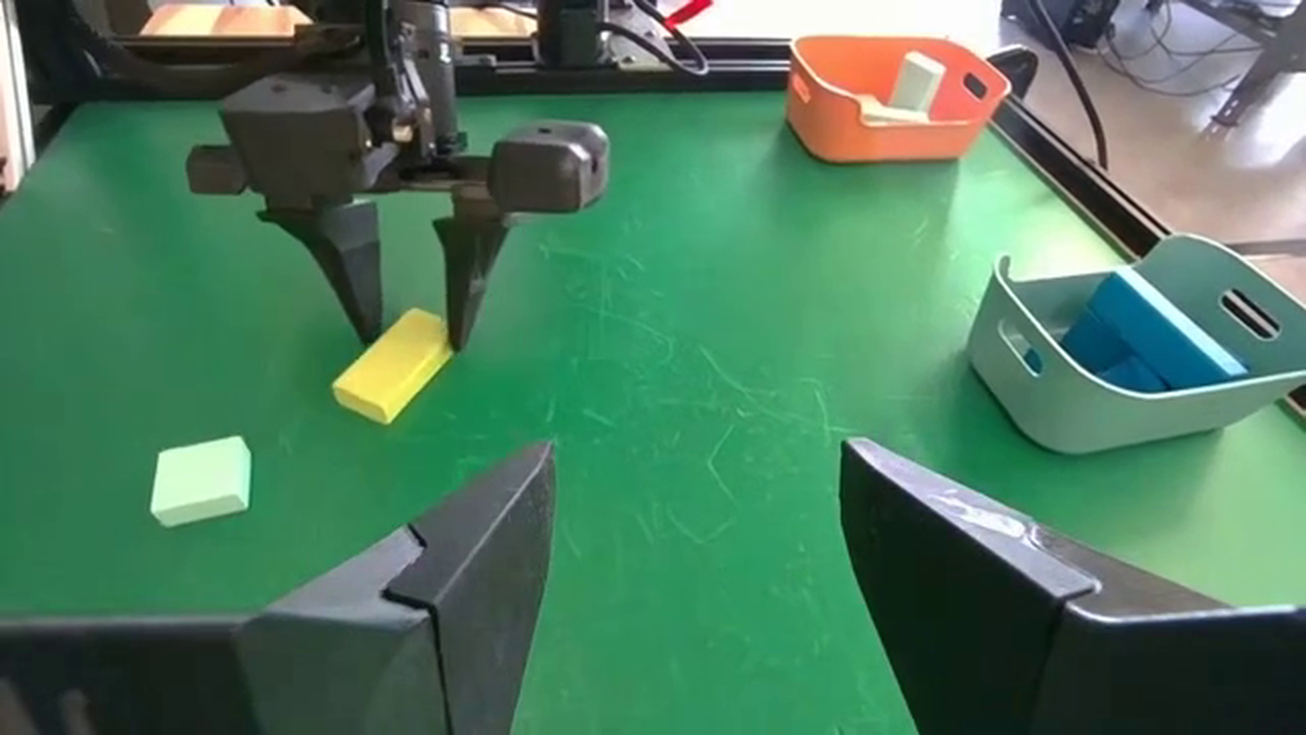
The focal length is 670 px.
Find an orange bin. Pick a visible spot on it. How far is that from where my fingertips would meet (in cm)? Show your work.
Where the fingertips would meet: at (712, 474), depth ≈ 10.9 cm
Orange bin: at (845, 68), depth ≈ 53.6 cm
Ahead = object depth − fingertip depth = 53.6 − 10.9 = 42.7 cm
Right of the fingertips ≈ 15.1 cm
Down from the fingertips ≈ -25.6 cm
Total distance = √(ahead² + right² + down²) = √(42.7² + 15.1² + (-25.6)²) = 52.0 cm
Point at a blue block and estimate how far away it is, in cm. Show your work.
Pixel: (1164, 335)
Edges: (1101, 284), (1215, 383)
Size in pixels = √((1215 − 1101)² + (383 − 284)²) = 151 px
Real size ≈ 7.1 cm
Depth = focal length × real size / size in pixels = 670 × 7.1 / 151 = 31.5 cm
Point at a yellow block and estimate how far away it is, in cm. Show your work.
Pixel: (374, 388)
Edges: (354, 409), (441, 322)
Size in pixels = √((441 − 354)² + (409 − 322)²) = 123 px
Real size ≈ 6.0 cm
Depth = focal length × real size / size in pixels = 670 × 6.0 / 123 = 32.7 cm
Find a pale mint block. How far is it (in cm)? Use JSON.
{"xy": [201, 472], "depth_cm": 27.1}
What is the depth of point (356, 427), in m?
0.307
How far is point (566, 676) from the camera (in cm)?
24.0
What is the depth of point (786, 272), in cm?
41.0
